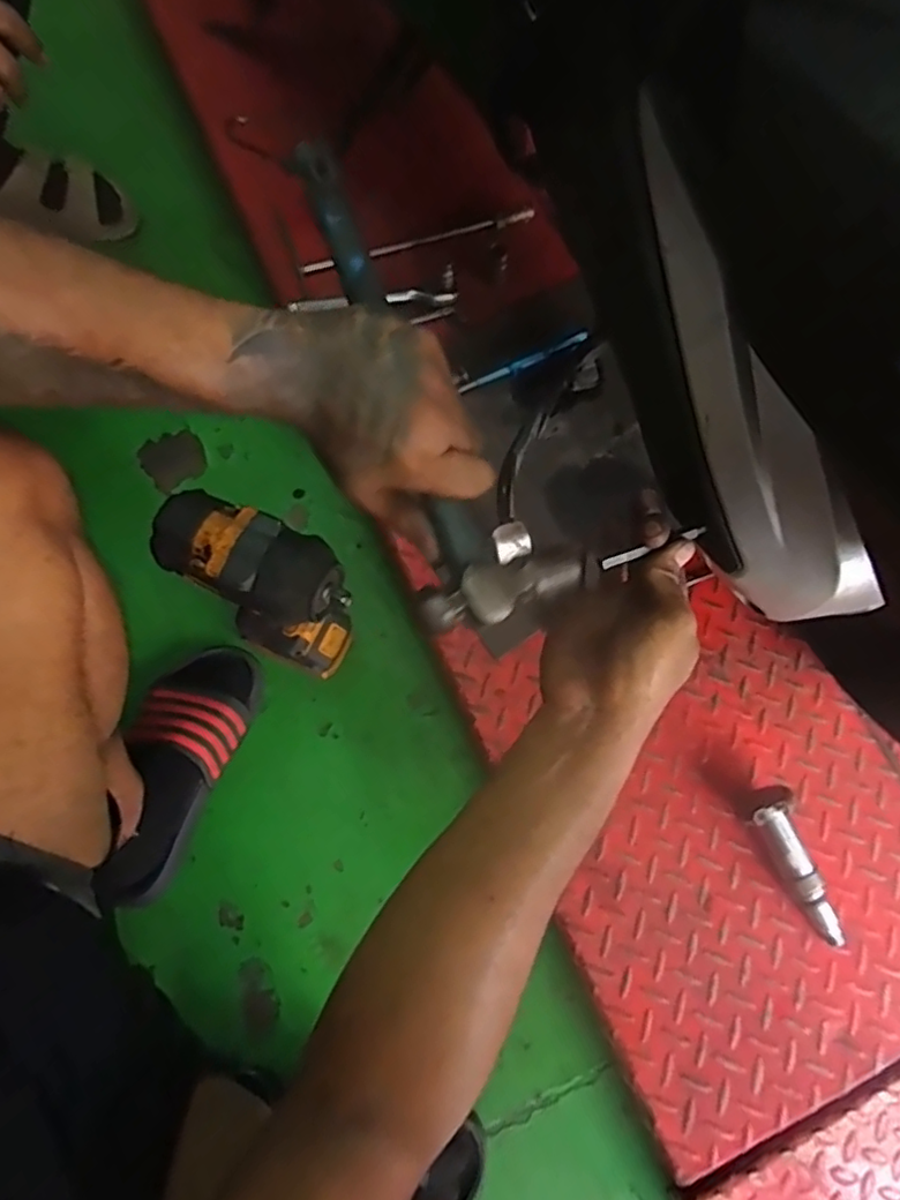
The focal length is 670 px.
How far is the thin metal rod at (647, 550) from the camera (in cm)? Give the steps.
Edge pixels: (599, 567), (705, 528)
Actual span: about 6.5 cm
Apparent span = sqrt((705 - 599)^2 + (567 - 528)^2) = 113 px
Depth = focal length * actual span / apparent span = 670 * 6.5 / 113 = 38.5 cm
